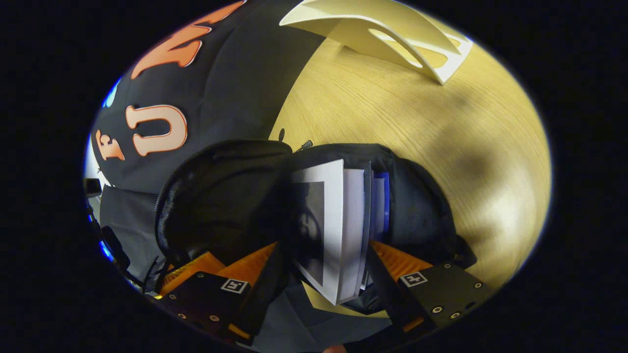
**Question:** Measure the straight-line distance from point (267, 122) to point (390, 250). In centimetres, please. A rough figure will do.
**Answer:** Around 65 cm.

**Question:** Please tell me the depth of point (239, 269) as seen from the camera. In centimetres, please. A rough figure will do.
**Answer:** Around 8 cm.

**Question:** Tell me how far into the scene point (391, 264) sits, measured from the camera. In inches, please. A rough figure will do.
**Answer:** Around 3 in.

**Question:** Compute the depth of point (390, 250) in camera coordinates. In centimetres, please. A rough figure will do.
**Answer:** Around 10 cm.

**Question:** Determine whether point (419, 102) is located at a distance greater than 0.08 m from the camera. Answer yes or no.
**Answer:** Yes.

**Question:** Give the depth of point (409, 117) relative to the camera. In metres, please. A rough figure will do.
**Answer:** Around 0.15 m.

